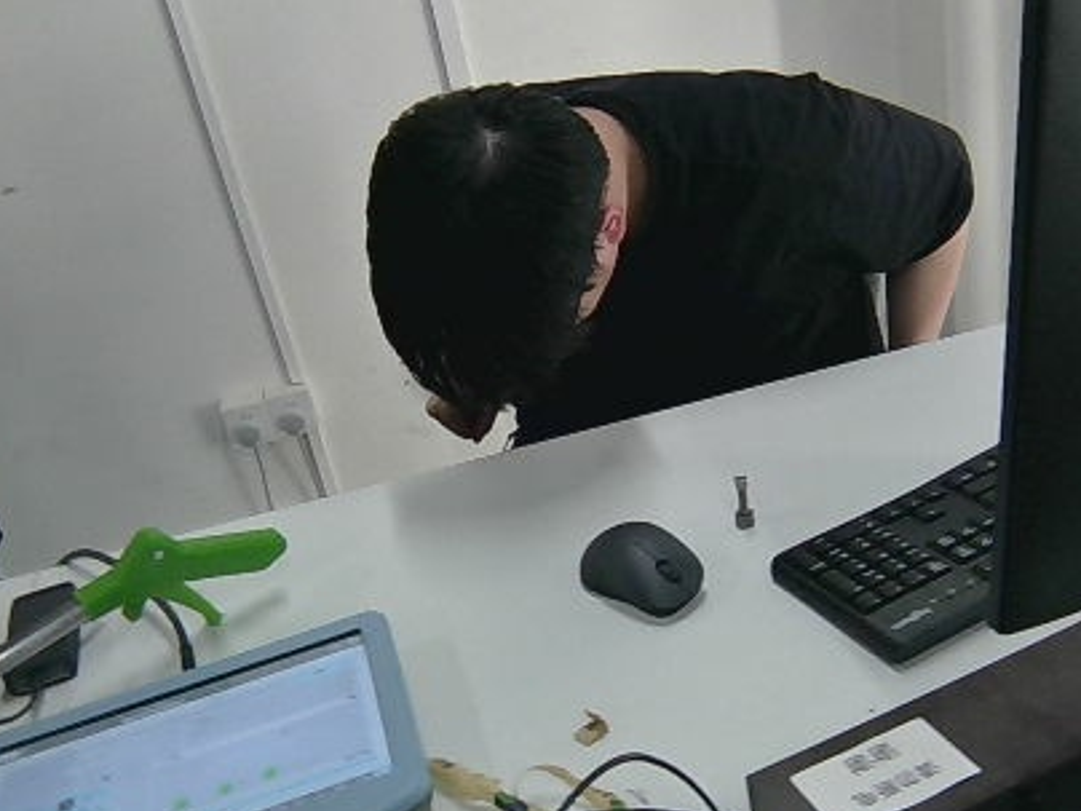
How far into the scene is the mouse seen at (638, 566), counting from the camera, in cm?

Somewhere near 89.4 centimetres.

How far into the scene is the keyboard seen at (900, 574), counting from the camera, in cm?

Somewhere near 84.5 centimetres.

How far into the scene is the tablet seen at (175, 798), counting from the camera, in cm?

Somewhere near 76.9 centimetres.

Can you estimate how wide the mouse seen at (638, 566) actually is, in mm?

Something like 90 millimetres.

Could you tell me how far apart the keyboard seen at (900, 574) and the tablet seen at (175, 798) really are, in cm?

I'd say 49.6 centimetres.

